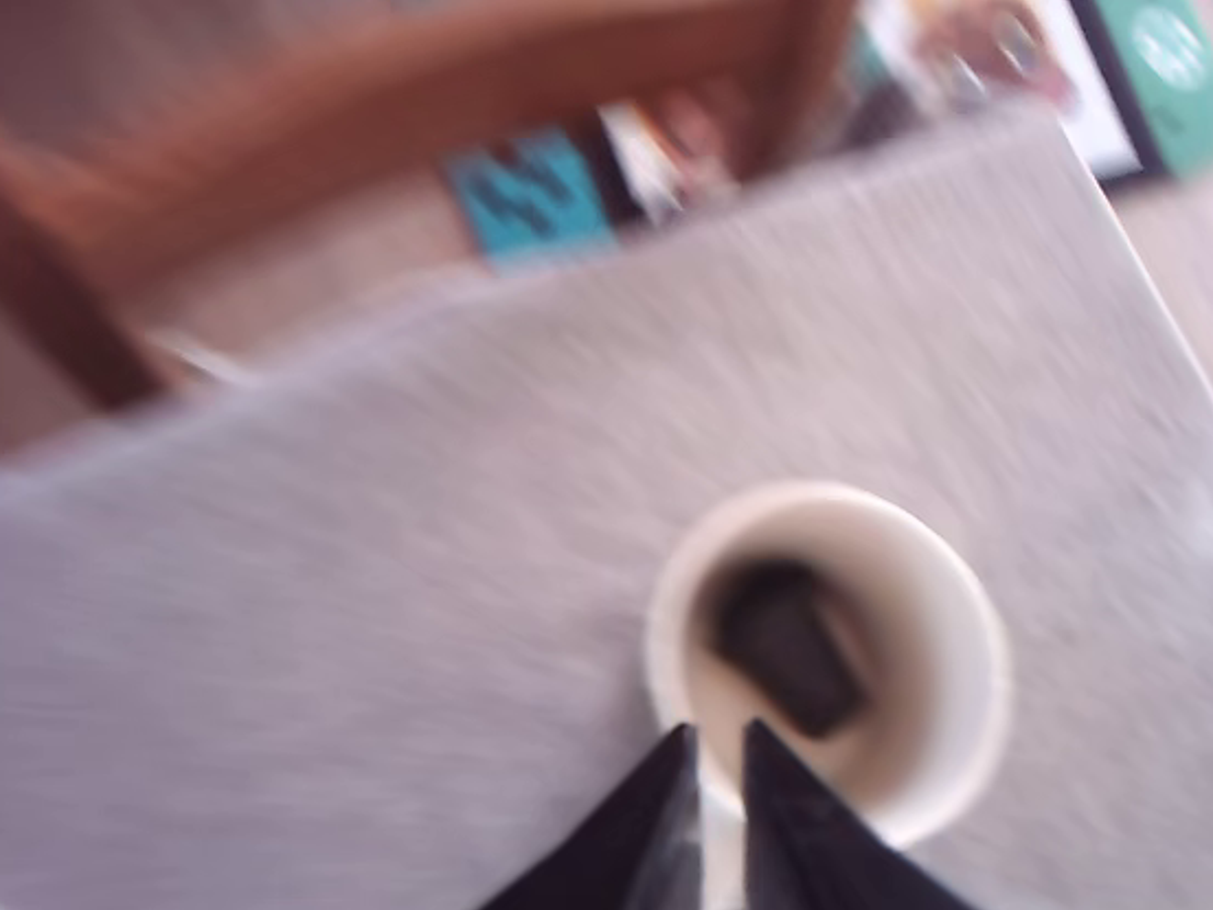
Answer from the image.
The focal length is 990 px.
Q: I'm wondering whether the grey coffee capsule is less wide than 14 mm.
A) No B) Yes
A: A
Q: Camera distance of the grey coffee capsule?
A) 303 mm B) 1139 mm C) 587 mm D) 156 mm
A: A
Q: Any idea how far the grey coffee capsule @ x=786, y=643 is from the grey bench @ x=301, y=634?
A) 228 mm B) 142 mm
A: B
